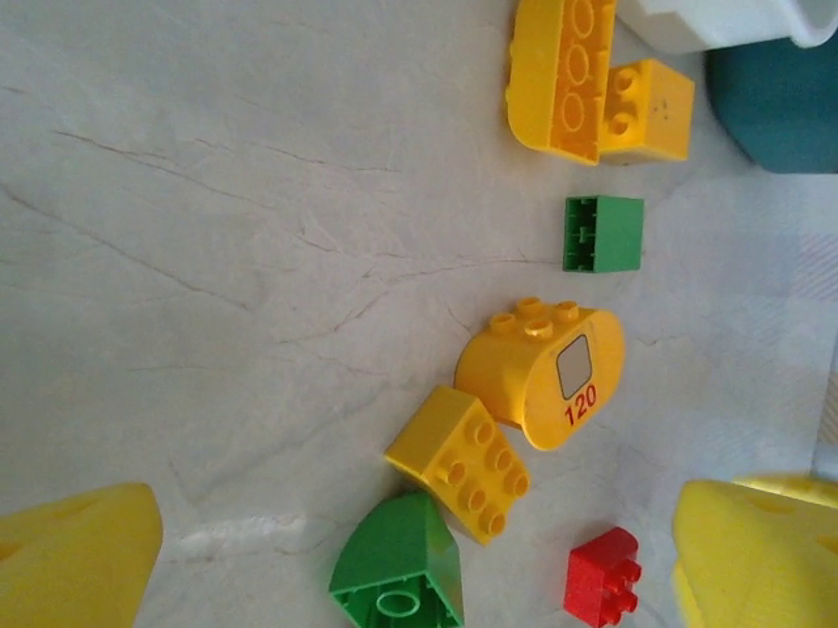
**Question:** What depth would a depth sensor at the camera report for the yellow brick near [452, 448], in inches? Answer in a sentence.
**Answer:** That's 6.4 inches.

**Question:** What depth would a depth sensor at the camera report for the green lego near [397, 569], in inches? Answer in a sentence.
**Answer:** That's 5.8 inches.

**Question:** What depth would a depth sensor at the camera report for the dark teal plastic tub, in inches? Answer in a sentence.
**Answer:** That's 10.2 inches.

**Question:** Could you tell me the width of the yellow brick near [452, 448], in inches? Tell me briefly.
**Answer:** Approximately 1.2 inches.

